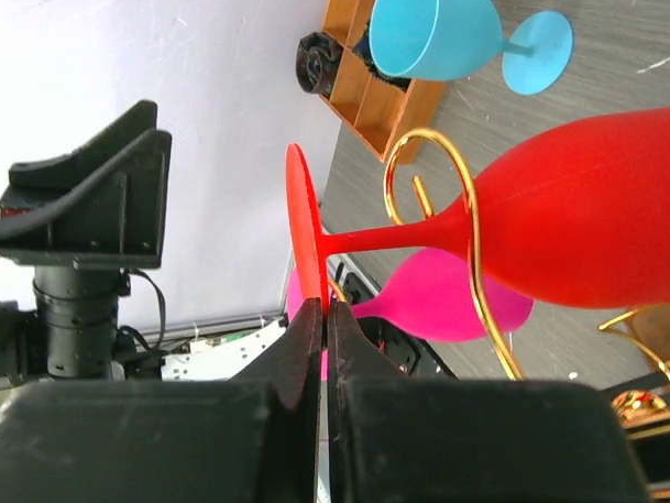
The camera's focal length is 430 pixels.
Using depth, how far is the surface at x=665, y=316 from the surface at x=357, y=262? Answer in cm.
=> 44.5cm
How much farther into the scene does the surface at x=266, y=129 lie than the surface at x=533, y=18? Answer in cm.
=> 33.3cm
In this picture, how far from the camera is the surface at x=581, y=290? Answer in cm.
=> 16.0cm
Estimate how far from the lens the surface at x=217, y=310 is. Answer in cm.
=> 93.7cm
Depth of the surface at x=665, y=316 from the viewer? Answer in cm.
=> 33.3cm
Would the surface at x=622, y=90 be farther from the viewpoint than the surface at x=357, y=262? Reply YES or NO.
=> NO
